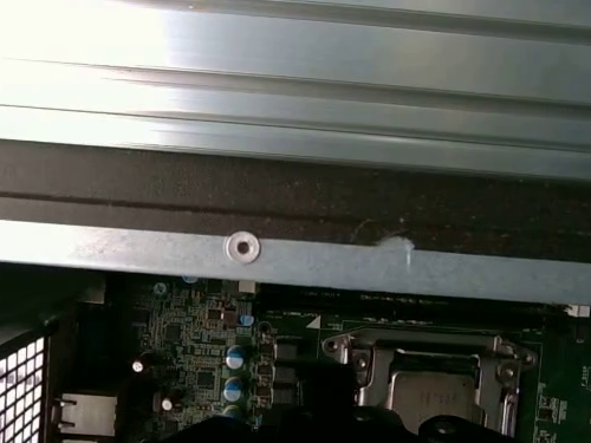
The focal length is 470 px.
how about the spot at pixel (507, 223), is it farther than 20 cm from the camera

Nope.

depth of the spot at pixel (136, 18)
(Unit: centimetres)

24 cm.

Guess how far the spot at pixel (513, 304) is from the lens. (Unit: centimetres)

22 cm.

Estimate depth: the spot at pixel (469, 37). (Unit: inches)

9 in.

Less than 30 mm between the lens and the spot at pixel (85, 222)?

Nope.

